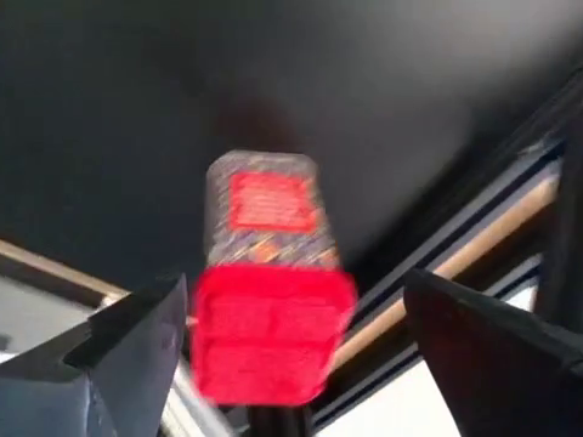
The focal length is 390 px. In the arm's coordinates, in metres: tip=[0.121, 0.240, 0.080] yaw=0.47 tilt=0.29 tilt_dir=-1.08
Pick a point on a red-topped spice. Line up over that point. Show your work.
Red-topped spice: pixel (260, 289)
Where the gripper would land: (296, 246)
Gap right in the picture ≈ -0.011 m
Gap up in the picture ≈ -0.008 m
Picture right, in the arm's axes = (cos(yaw), sin(yaw)) = (cos(0.47), sin(0.47)) = (0.892, 0.453)
Picture up, in the arm's axes = (-sin(yaw), cos(yaw)) = (-0.453, 0.892)
Move = gap right × picture right + gap up × picture up = -0.011 × (0.892, 0.453) + (-0.008) × (-0.453, 0.892) = (-0.006, -0.012) m
Goal = tip + move = (0.121, 0.240) + (-0.006, -0.012) = (0.115, 0.228) m
Length of the move = √((-0.006)² + (-0.012)²) = 0.013 m
Lined up to begin with (within 0.02 m)? 0.013 < 0.02, so yes
